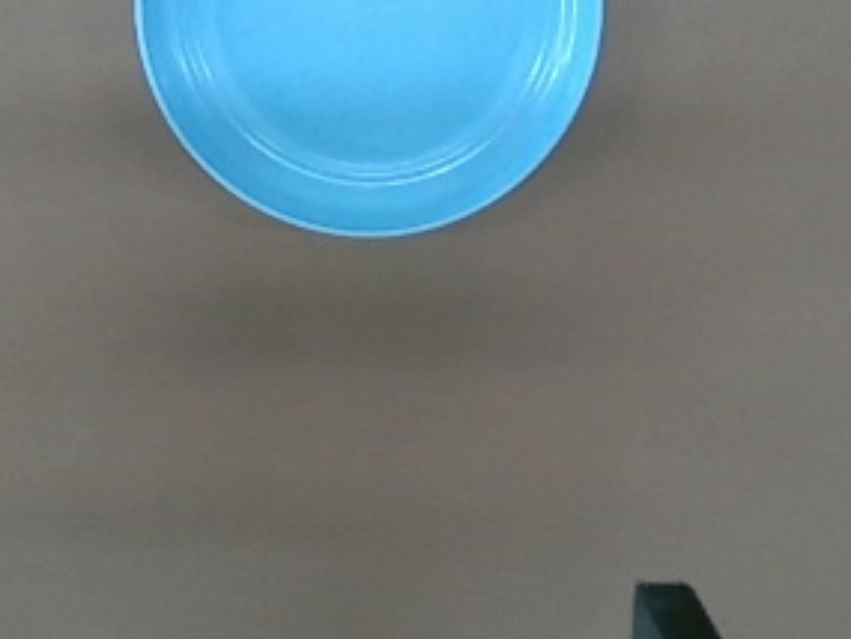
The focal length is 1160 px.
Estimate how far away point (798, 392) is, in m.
0.556
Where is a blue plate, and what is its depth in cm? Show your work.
Pixel: (368, 7)
Opposite edges: (135, 2), (601, 2)
Size in pixels = 601 - 135 = 466 px
True size ≈ 19.7 cm
Distance from the camera = focal length * true size / size in pixels = 1160 * 19.7 / 466 = 49.0 cm
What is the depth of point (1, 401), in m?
0.566
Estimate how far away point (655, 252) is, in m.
0.541
